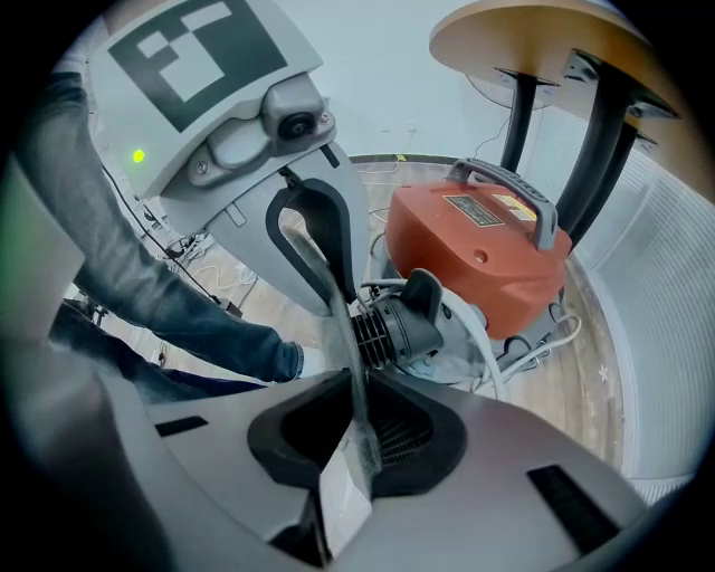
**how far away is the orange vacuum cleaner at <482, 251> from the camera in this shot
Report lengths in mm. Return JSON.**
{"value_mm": 109}

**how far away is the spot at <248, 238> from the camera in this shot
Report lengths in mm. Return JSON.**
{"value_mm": 80}

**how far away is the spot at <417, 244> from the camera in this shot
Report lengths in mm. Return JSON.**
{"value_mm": 140}

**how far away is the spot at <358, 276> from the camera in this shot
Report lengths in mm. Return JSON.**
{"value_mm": 128}

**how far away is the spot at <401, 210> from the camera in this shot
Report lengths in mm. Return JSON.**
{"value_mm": 154}

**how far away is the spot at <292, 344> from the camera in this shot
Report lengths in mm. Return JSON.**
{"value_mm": 469}

